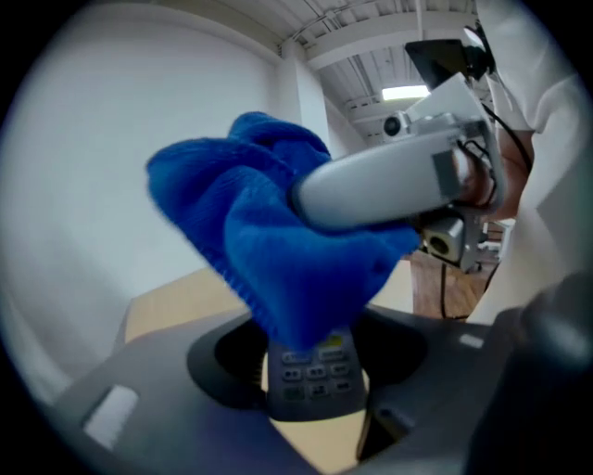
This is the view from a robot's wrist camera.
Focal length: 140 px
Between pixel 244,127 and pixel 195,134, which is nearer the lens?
pixel 244,127
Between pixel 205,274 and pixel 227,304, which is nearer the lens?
pixel 227,304
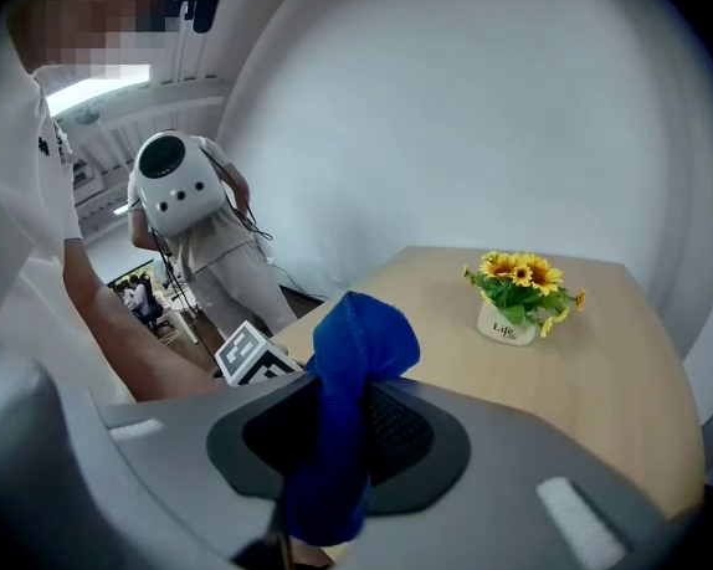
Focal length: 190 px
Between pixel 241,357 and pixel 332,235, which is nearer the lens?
pixel 241,357
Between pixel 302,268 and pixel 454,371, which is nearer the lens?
pixel 454,371
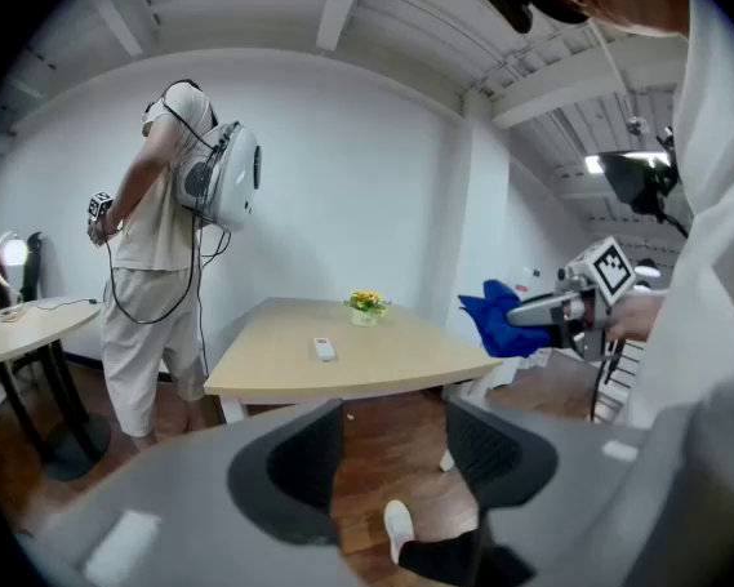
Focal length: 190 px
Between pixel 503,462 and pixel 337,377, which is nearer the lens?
pixel 503,462
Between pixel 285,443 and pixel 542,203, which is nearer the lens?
pixel 285,443
